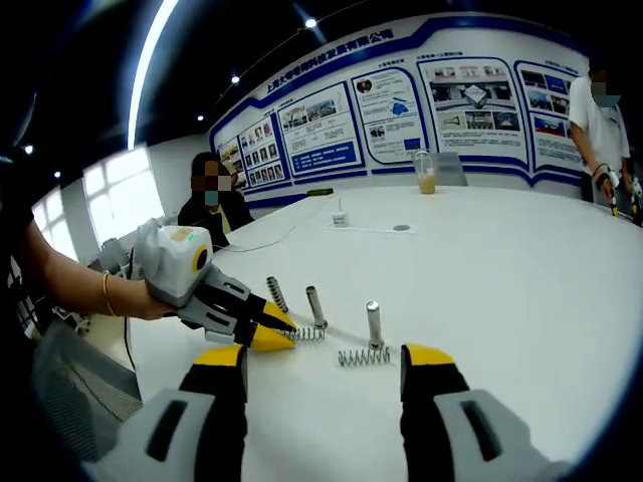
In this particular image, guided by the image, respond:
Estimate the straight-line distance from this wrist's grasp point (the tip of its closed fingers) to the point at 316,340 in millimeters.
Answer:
116

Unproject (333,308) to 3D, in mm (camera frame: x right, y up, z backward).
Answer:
(11, -83, -280)

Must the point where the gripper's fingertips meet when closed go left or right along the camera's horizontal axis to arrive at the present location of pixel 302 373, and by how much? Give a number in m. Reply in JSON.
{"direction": "left", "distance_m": 0.027}

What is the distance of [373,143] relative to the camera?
6.831 feet

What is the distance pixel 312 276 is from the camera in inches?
14.68

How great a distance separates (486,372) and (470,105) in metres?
2.165

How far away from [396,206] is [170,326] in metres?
0.717

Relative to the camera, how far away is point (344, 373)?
18.2cm

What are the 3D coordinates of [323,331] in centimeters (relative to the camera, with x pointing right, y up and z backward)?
(-0.3, -10.1, -24.1)

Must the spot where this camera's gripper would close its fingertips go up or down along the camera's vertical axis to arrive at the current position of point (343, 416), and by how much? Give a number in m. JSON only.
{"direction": "down", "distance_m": 0.081}

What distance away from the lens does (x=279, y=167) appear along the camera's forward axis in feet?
10.139

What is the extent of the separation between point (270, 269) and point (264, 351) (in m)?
0.228

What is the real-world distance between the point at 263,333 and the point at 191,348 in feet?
0.472

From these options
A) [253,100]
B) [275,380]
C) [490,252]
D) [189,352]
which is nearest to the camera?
[275,380]

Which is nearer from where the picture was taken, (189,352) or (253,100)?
(189,352)

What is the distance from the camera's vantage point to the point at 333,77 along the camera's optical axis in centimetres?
188.9

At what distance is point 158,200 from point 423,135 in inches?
188.48

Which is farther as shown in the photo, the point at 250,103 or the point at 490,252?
the point at 250,103

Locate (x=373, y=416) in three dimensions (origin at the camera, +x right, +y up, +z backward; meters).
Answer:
(0.040, -0.139, -0.131)

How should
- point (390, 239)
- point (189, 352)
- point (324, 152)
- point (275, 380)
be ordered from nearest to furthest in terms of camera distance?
point (275, 380), point (189, 352), point (390, 239), point (324, 152)

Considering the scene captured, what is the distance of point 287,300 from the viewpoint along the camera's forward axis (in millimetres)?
318

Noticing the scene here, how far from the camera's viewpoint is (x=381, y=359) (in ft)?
0.612

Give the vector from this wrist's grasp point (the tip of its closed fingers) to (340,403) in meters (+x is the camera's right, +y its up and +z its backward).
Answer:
(0.009, -0.076, -0.025)

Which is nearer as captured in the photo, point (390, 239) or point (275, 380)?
point (275, 380)

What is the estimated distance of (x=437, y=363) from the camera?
0.065 metres

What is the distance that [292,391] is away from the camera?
17.0 centimetres

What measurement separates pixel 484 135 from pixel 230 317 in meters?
2.227
